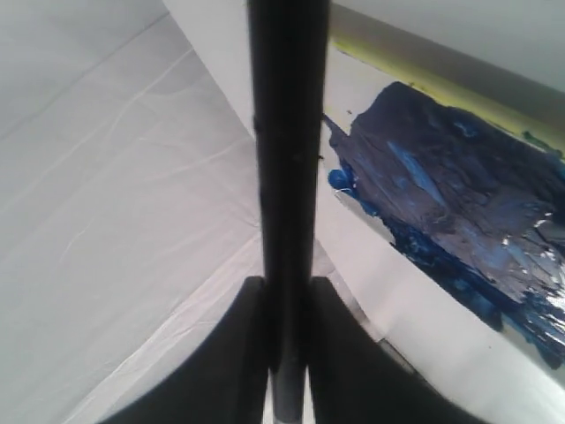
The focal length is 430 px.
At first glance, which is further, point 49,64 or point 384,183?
point 49,64

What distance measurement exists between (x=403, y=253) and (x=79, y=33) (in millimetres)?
402

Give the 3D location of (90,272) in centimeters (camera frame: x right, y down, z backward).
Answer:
(-27.3, 11.4, -62.3)

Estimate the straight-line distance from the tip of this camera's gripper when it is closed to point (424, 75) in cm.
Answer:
9.2

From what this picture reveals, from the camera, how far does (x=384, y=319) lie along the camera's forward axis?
79.4 centimetres

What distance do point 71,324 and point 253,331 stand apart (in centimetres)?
66.4

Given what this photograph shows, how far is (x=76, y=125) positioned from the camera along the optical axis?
20.26 inches

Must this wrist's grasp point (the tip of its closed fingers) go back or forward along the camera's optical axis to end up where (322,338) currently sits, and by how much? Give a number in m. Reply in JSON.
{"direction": "back", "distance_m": 0.033}

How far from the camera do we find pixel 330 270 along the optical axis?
945 millimetres

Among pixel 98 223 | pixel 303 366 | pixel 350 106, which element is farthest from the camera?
pixel 98 223

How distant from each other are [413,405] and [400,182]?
200mm

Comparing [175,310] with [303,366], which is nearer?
[303,366]

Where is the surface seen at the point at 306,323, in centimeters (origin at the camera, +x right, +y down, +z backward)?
(0.6, 3.2, -10.6)

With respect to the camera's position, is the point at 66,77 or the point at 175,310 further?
the point at 175,310

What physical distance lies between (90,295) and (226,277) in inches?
8.99

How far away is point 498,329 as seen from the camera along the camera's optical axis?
27.2 centimetres

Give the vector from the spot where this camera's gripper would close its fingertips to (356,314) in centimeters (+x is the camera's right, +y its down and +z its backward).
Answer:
(18.3, 27.2, -97.0)

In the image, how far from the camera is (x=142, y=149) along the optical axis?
571mm

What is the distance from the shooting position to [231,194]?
68.9cm

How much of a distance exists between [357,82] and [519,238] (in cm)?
9.9

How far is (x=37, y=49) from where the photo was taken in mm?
457

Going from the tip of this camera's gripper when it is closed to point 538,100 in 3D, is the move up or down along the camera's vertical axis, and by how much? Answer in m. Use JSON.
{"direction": "up", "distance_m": 0.059}

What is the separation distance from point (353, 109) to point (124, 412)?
7.82 inches

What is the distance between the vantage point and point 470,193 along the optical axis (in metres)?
0.195

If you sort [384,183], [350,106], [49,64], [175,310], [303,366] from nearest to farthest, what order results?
[303,366]
[350,106]
[384,183]
[49,64]
[175,310]

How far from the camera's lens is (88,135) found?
1.727 feet

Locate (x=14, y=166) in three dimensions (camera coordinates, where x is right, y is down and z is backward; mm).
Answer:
(-307, -30, -504)
